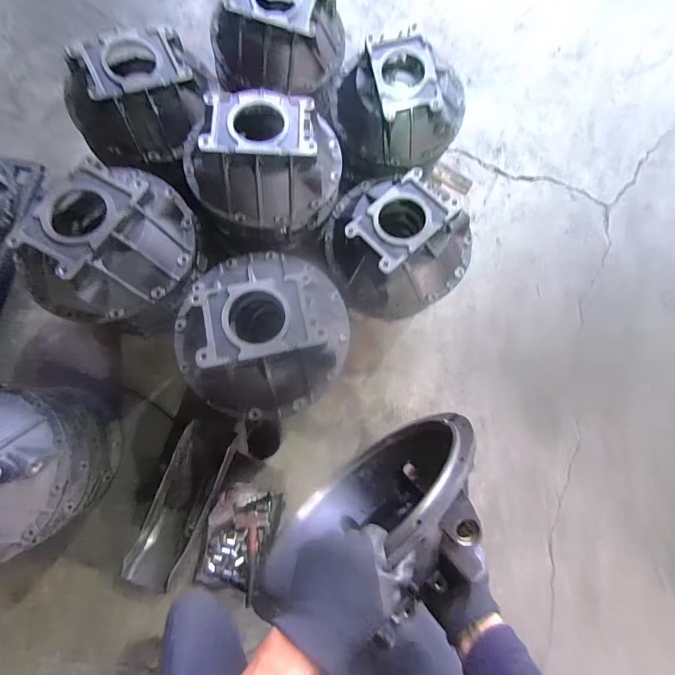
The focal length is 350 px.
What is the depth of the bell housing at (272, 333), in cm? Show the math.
Opposite edges: (174, 333), (349, 333)
Physical span ≈ 38.3 cm
Span in pixels = 349 - 174 = 175 px
Distance from the camera = focal length × physical span / span in pixels = 350 × 38.3 / 175 = 76.6 cm
